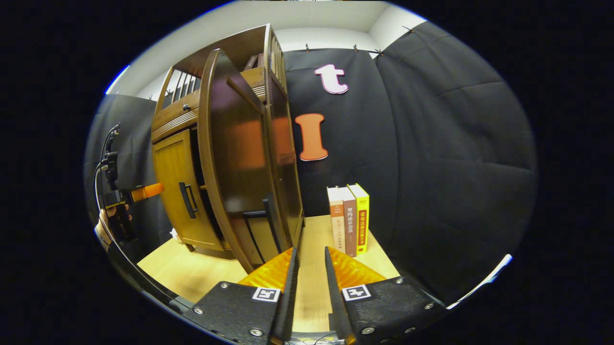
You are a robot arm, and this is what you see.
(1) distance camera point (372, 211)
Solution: 981 mm.
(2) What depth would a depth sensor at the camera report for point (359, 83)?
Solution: 842 mm.
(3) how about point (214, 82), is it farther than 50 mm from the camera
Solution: Yes.
